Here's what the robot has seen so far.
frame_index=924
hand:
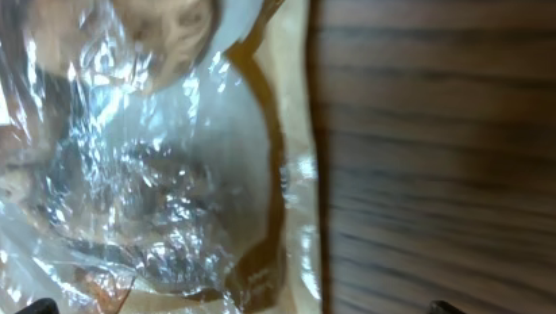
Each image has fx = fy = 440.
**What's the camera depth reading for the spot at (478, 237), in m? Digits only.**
0.123

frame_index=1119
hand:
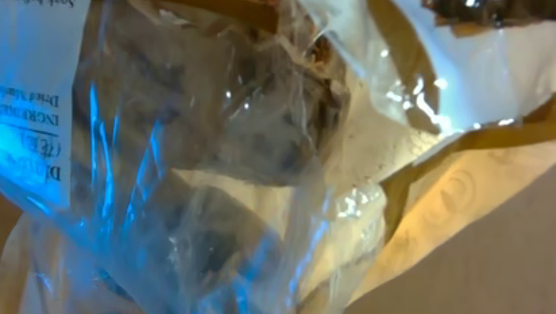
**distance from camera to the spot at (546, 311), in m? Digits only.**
0.261

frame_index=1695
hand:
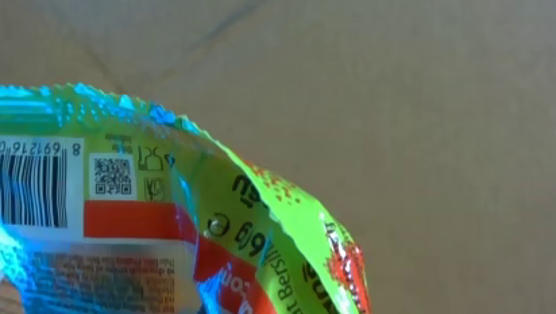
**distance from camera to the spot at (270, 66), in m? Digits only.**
0.224

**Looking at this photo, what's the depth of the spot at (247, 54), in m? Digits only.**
0.218

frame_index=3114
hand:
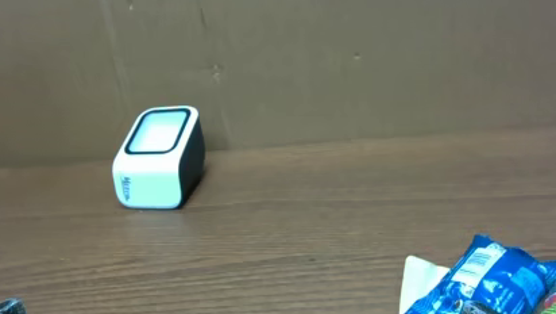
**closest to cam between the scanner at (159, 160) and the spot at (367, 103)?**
scanner at (159, 160)

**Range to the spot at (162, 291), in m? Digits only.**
0.384

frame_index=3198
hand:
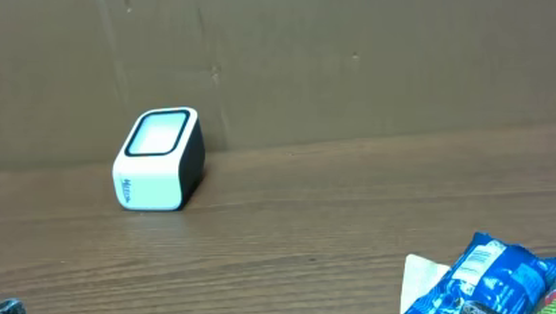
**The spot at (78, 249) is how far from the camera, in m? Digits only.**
0.463

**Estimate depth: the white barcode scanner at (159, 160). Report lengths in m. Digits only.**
0.506

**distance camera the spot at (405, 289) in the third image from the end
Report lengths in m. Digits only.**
0.375

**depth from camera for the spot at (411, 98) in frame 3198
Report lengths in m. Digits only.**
0.606

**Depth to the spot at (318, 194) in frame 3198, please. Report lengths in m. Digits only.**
0.506

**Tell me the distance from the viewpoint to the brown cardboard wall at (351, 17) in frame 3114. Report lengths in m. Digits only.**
0.570

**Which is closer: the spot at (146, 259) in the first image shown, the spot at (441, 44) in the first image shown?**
spot at (441, 44) in the first image shown

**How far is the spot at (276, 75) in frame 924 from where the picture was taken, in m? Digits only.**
0.116

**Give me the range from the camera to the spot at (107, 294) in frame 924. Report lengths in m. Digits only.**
0.139

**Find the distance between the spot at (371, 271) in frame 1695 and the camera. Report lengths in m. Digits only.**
0.351

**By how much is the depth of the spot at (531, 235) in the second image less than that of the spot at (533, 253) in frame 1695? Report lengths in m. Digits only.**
0.121

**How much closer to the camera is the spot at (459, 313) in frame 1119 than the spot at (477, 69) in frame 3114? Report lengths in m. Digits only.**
0.323

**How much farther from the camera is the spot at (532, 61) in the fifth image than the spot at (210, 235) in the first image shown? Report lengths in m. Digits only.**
0.441

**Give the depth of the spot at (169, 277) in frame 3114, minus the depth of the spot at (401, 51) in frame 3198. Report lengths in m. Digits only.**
-0.183

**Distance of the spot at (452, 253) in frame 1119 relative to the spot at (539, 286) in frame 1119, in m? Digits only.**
0.058

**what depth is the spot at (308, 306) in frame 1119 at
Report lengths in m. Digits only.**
0.074

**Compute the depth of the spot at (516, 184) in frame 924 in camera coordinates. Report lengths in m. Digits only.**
0.115

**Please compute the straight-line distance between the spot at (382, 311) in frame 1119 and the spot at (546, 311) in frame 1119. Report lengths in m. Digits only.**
0.095

